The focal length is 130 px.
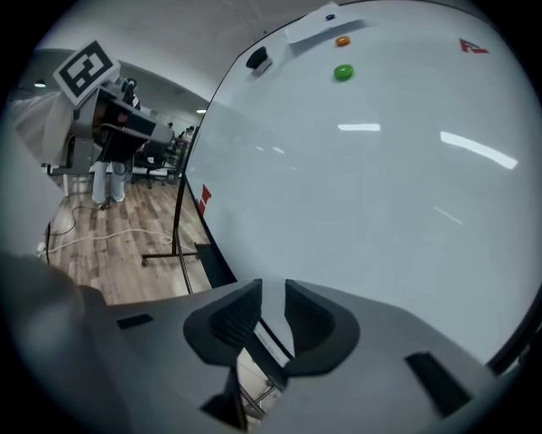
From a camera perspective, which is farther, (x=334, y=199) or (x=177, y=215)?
(x=177, y=215)

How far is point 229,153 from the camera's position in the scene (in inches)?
11.42

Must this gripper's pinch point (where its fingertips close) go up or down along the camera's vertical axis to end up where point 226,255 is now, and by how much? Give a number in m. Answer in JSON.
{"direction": "down", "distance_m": 0.031}

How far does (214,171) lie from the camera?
34.1cm

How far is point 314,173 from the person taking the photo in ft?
0.462

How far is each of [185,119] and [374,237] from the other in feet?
20.613

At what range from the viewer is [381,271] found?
0.089 meters

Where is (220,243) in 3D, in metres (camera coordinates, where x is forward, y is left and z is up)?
(0.280, 0.123, -0.063)

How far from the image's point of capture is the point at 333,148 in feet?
0.414

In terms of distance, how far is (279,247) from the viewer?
0.552ft

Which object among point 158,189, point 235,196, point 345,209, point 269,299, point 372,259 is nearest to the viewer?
point 372,259

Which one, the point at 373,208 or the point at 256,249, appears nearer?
the point at 373,208

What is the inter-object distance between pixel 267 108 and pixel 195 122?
5876mm

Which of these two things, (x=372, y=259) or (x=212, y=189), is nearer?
(x=372, y=259)

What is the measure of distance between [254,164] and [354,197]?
0.565ft

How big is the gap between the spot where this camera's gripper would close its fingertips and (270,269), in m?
0.073

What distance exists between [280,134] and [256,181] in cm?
8.6

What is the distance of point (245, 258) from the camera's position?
21.5 centimetres

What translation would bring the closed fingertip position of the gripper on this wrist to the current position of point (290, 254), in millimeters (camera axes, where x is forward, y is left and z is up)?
(48, -28, 5)

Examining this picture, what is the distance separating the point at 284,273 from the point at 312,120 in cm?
20.6

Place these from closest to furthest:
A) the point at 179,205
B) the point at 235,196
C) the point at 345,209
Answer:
1. the point at 345,209
2. the point at 235,196
3. the point at 179,205

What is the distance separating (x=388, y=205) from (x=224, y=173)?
0.315 m

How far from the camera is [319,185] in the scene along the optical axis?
0.136 meters

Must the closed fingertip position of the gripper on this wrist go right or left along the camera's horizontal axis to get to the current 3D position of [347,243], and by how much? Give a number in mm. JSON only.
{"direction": "right", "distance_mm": 78}

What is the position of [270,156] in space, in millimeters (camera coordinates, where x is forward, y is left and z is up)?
(192, 5, 95)

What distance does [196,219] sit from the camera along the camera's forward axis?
1799 mm

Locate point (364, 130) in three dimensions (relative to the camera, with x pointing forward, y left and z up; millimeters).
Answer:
(103, -95, 90)
